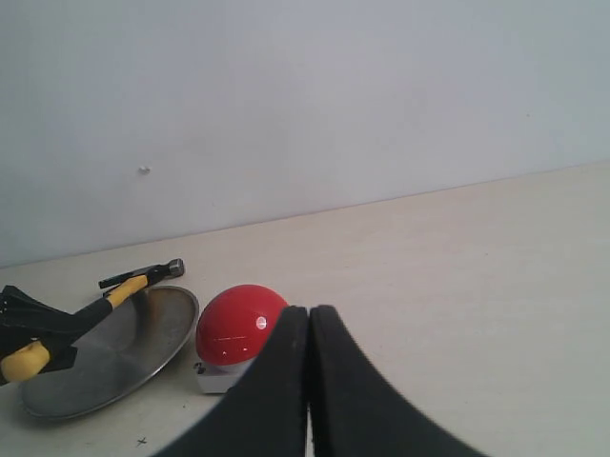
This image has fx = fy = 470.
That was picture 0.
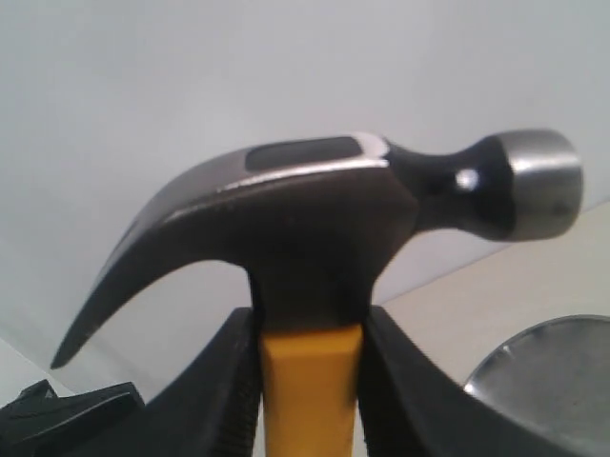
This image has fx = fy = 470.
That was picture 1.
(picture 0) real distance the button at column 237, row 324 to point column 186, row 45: 39.0 cm
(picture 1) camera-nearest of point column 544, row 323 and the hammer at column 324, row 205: the hammer at column 324, row 205
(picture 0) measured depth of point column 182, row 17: 58.9 cm
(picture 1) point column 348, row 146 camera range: 8.5 cm
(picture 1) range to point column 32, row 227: 101.4 cm
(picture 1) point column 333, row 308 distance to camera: 9.4 cm
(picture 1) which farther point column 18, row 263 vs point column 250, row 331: point column 18, row 263
